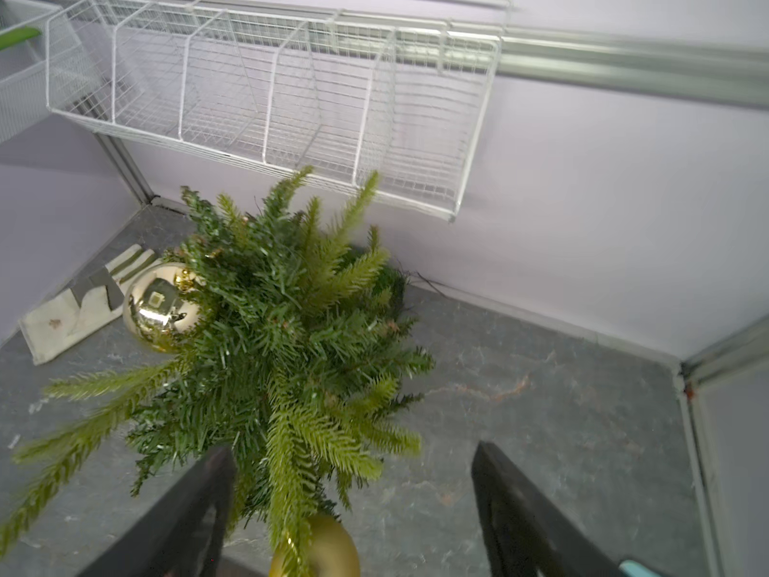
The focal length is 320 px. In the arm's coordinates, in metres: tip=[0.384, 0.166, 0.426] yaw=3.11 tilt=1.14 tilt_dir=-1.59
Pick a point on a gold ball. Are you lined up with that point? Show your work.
Gold ball: at (160, 315)
Spot straight below the gripper: (359, 537)
Error right in the picture ≈ -0.120 m
Error up in the picture ≈ 0.087 m
Picture right, in the arm's axes = (cos(yaw), sin(yaw)) = (cos(3.11), sin(3.11)) = (-1.000, 0.032)
Picture up, in the arm's axes = (-sin(yaw), cos(yaw)) = (-0.032, -1.000)
Move = error right · picture right + error up · picture up = -0.120 · (-1.000, 0.032) + 0.087 · (-0.032, -1.000) = (0.117, -0.091) m
New position = tip + move = (0.384, 0.166) + (0.117, -0.091) = (0.501, 0.075) m
Length of the move = √(0.117² + (-0.091)²) = 0.148 m
Lined up (within 0.02 m)? 0.148 ≥ 0.02, so no
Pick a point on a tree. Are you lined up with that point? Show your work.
Tree: at (279, 379)
Spot straight below the gripper: (359, 537)
Error right in the picture ≈ -0.061 m
Error up in the picture ≈ 0.081 m
Picture right, in the arm's axes = (cos(yaw), sin(yaw)) = (cos(3.11), sin(3.11)) = (-1.000, 0.032)
Picture up, in the arm's axes = (-sin(yaw), cos(yaw)) = (-0.032, -1.000)
Move = error right · picture right + error up · picture up = -0.061 · (-1.000, 0.032) + 0.081 · (-0.032, -1.000) = (0.058, -0.083) m
New position = tip + move = (0.384, 0.166) + (0.058, -0.083) = (0.442, 0.083) m
Length of the move = √(0.058² + (-0.083)²) = 0.101 m
Lined up (within 0.02 m)? 0.101 ≥ 0.02, so no
